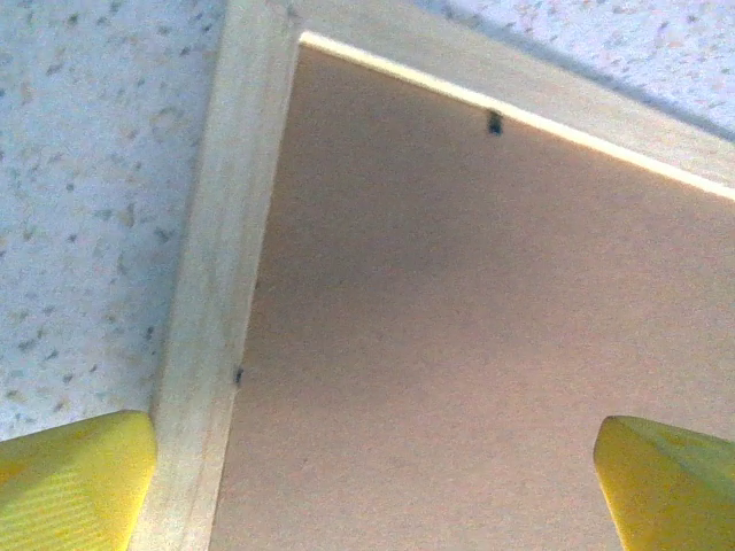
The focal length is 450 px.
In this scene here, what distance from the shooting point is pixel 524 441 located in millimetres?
164

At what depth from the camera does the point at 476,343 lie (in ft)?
0.513

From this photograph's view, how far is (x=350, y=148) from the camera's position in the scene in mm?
140

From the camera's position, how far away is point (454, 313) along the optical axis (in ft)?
0.504

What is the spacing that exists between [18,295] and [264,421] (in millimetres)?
71

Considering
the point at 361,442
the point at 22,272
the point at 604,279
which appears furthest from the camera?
the point at 604,279

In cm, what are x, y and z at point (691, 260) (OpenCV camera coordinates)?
(14.2, -0.7, 19.4)

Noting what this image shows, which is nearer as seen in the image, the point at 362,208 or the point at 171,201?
the point at 171,201

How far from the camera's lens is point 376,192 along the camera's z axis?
144 mm

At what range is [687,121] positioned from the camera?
0.190 m

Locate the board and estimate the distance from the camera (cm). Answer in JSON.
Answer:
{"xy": [459, 321], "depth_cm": 15.4}

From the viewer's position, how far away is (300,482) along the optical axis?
0.133 metres

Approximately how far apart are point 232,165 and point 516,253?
102 millimetres

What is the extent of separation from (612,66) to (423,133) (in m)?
0.090

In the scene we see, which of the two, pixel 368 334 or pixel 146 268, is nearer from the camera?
pixel 146 268

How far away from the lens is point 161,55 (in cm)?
11.9

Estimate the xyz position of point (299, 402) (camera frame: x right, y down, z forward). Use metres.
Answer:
(-0.021, 0.038, 0.135)

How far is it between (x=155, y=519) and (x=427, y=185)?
0.413ft
